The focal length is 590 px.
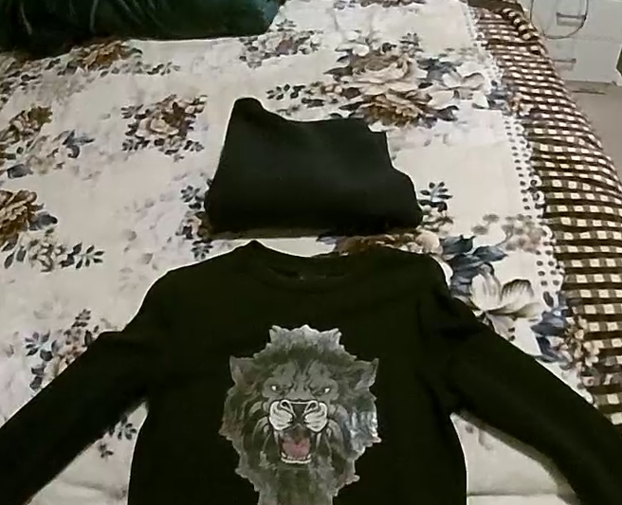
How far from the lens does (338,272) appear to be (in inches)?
34.86

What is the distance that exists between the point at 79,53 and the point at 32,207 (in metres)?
0.634

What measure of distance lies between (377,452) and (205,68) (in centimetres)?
102.8

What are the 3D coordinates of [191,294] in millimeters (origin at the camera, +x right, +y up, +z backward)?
(-184, -60, -892)

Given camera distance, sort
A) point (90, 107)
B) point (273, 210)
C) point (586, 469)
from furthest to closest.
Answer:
point (90, 107) > point (273, 210) > point (586, 469)

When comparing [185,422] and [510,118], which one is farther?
[510,118]

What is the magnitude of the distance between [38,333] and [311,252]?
0.471 metres

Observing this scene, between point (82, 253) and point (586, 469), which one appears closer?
point (586, 469)

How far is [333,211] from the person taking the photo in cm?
92.8

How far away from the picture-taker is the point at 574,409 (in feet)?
2.293

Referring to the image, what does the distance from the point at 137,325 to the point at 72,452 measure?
0.215m

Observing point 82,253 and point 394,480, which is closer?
point 394,480

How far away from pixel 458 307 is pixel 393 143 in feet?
1.320

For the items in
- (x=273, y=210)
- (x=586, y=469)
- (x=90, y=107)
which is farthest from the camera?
(x=90, y=107)

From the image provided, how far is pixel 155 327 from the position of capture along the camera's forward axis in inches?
34.05

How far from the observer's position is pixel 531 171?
101.4 centimetres

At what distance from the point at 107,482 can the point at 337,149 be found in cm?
64.3

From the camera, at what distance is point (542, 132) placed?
43.13 inches

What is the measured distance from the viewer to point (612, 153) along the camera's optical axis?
184.3 cm

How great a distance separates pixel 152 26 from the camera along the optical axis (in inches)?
58.90

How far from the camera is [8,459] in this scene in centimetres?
74.8

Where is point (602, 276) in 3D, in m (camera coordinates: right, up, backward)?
(0.456, -0.025, -0.849)

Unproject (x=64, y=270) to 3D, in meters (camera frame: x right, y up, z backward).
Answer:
(-0.436, -0.018, -0.981)
